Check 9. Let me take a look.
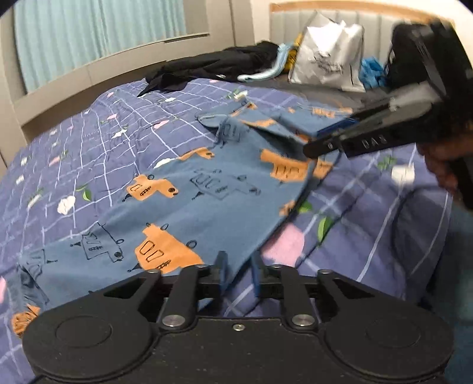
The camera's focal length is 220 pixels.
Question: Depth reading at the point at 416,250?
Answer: 16.2 centimeters.

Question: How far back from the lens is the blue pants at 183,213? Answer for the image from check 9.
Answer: 22.2 centimeters.

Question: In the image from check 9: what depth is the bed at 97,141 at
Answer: 48.8 centimeters.

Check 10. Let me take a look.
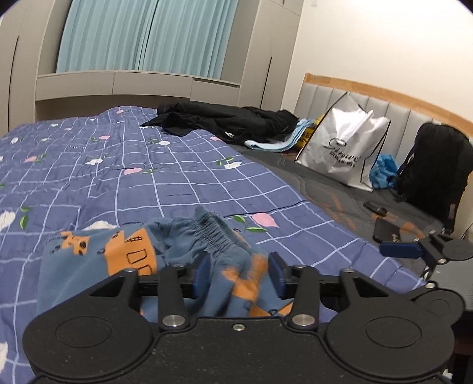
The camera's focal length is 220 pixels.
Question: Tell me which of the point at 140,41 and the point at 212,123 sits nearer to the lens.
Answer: The point at 212,123.

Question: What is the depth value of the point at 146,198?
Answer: 31.9 centimeters.

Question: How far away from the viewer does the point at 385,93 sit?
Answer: 107.1 centimeters.

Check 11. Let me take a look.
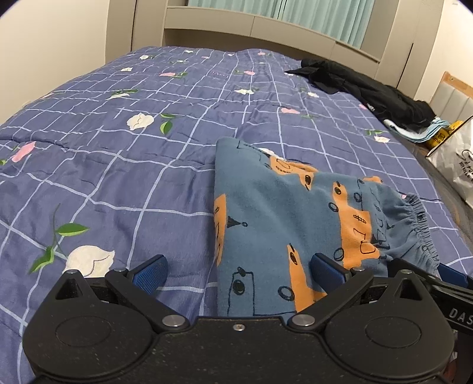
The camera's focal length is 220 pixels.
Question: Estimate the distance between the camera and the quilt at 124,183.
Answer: 20.1 centimeters.

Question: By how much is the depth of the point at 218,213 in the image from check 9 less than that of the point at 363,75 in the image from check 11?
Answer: 57.8 centimeters.

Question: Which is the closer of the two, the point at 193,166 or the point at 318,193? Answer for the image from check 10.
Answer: The point at 193,166.

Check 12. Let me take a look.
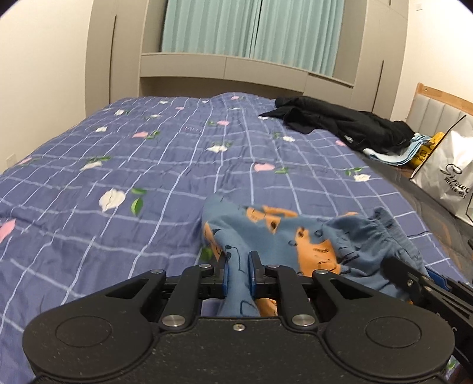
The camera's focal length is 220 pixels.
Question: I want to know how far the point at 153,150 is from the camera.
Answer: 45.7 centimeters.

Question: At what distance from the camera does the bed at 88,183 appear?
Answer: 31.0 centimeters.

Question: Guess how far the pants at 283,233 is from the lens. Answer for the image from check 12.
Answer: 22.5 centimeters.

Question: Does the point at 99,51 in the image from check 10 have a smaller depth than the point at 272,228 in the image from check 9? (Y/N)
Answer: N.

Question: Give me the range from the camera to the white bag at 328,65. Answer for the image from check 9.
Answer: 67.7 centimeters.

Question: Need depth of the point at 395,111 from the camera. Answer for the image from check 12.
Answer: 166.3 centimeters.

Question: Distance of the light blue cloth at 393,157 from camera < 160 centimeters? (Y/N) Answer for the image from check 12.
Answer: Y.

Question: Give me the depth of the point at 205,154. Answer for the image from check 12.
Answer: 46.8 centimeters.

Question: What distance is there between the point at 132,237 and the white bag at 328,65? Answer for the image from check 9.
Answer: 86.1 centimeters.

